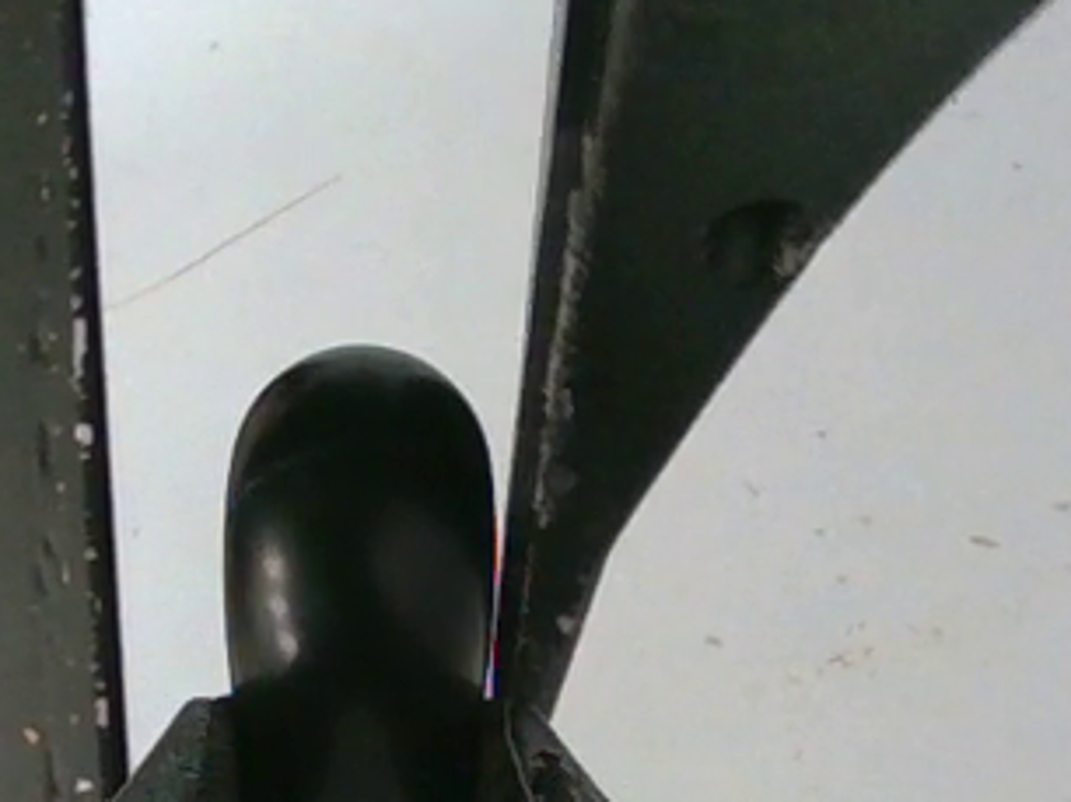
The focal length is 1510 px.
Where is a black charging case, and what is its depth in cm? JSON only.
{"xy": [362, 558], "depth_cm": 12.6}
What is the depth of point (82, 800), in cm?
40.9
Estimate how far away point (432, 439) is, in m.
0.13
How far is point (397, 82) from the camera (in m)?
0.38
